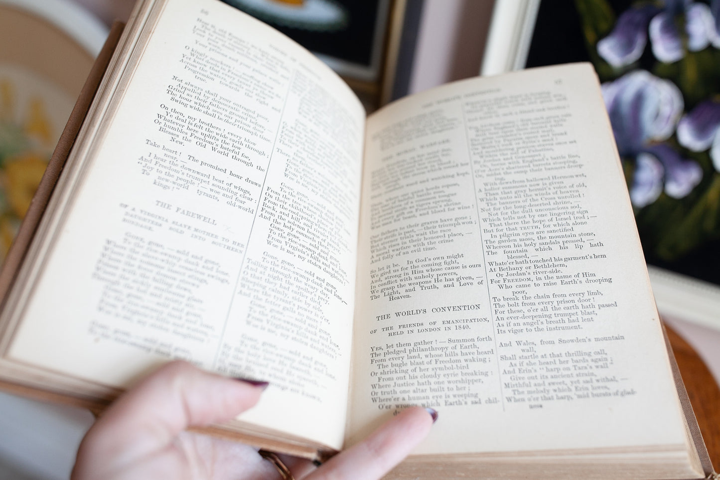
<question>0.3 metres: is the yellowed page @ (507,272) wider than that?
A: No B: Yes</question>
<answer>A</answer>
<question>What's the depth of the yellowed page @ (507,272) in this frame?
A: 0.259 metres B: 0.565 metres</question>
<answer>A</answer>
